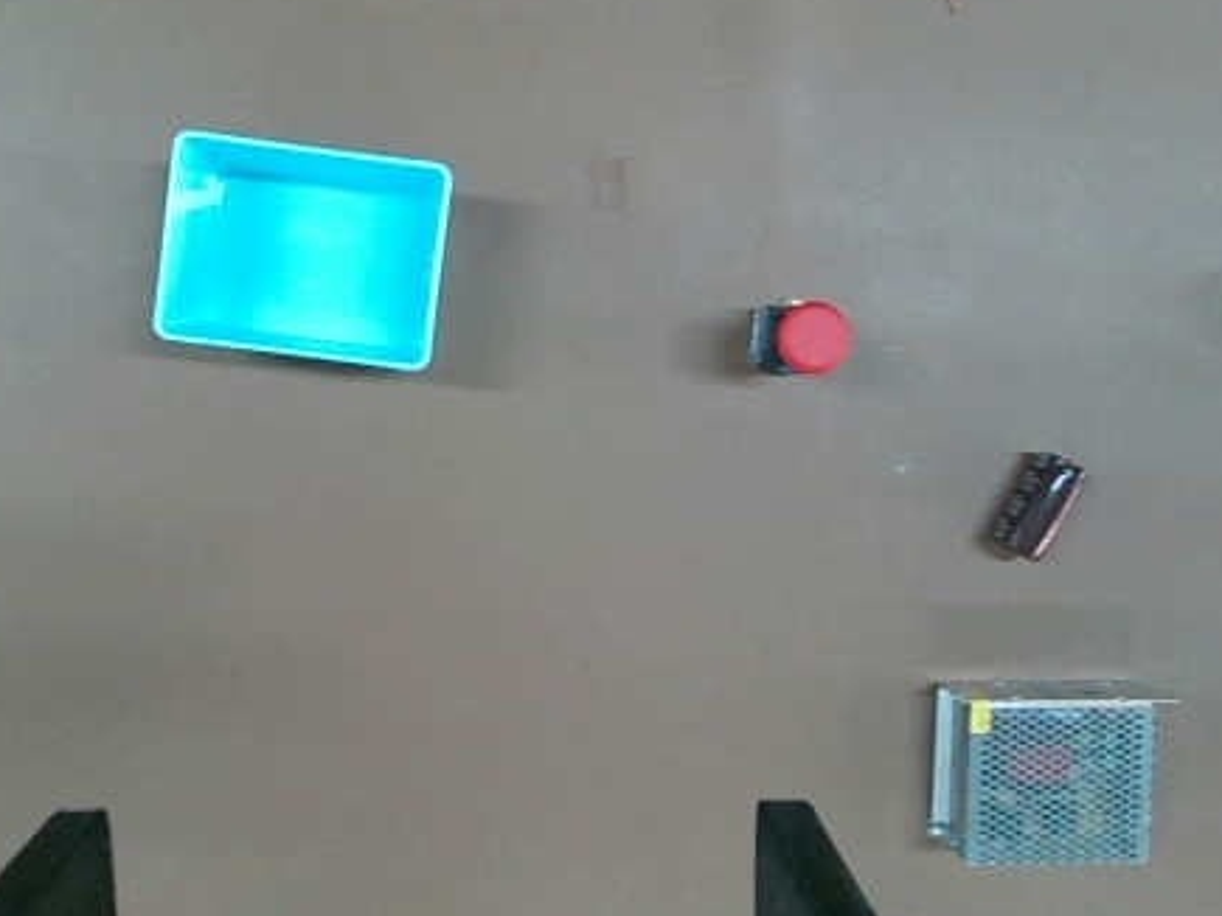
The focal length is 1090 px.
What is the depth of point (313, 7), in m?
0.62
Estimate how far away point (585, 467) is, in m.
0.65
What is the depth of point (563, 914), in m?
0.67
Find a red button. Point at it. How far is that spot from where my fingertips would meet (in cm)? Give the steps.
Where the fingertips would meet: pixel (440, 831), depth: about 16.4 cm
Red button: pixel (807, 335), depth: about 56.8 cm
Forward = object depth - fingertip depth = 56.8 - 16.4 = 40.4 cm
Right of the fingertips: about 16.6 cm
Down from the fingertips: about -10.6 cm
Distance = sqrt(forward^2 + right^2 + down^2) = sqrt(40.4^2 + 16.6^2 + (-10.6)^2) = 44.9 cm
